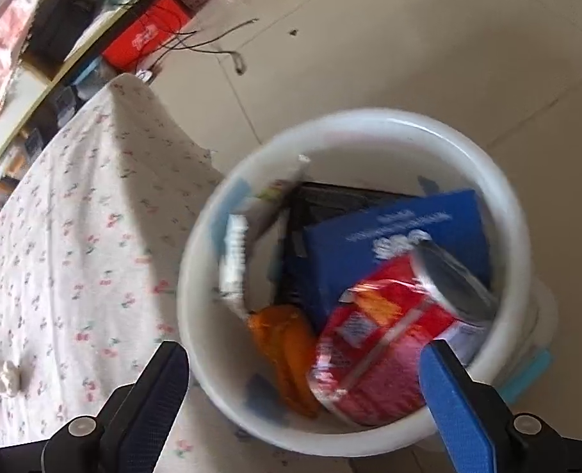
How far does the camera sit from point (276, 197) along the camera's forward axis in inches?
9.89

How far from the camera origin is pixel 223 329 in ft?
0.737

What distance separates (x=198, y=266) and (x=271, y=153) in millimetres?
83

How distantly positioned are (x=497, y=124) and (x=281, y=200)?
0.412 m

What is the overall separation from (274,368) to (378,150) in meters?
0.145

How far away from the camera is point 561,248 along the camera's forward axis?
0.400 metres

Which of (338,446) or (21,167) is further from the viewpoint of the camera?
(21,167)

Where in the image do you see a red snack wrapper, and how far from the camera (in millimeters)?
[379, 345], 175 millimeters

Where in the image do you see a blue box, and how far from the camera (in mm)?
(399, 224), 196 mm

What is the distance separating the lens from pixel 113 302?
0.250m

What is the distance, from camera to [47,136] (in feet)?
3.485

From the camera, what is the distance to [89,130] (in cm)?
37.0

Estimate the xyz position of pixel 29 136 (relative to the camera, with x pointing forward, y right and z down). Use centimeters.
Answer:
(107.8, -87.3, -33.7)

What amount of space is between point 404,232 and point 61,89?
1253mm

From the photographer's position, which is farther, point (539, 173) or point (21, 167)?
point (21, 167)

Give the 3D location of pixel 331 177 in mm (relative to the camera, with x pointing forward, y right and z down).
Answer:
(267, 28, -40)

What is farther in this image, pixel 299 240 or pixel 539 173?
pixel 539 173

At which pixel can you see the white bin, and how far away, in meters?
[367,441], 0.149 meters

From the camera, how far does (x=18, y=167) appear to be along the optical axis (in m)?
1.161

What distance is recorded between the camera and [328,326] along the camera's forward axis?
0.185 metres
